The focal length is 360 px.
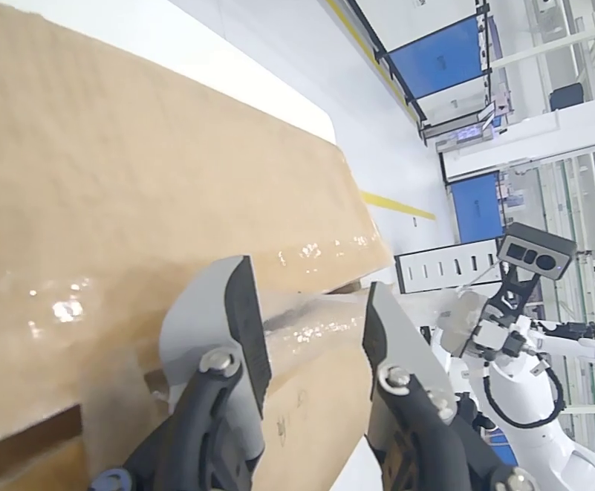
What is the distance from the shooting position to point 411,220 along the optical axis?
4.140 m

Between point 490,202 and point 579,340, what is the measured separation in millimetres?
5345

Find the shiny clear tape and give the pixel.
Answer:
(310,319)

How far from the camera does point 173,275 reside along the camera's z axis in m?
0.128

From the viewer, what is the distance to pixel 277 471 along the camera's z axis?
0.160 m

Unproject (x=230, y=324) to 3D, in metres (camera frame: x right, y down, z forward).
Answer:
(-0.017, 0.021, 0.093)

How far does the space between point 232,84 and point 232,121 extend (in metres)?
0.325

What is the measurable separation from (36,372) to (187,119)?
0.120m

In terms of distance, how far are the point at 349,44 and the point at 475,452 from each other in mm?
3491

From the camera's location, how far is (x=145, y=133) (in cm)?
14.0

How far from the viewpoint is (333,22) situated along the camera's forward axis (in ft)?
9.301

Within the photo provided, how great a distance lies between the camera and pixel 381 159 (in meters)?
3.485

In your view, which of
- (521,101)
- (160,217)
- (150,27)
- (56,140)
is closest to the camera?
(56,140)

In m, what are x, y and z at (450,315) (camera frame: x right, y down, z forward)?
(0.153, 0.069, 0.342)

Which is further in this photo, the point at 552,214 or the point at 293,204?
the point at 552,214

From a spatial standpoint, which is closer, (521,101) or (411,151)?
(411,151)

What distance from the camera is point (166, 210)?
0.448 feet

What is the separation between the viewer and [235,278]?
4.10 inches
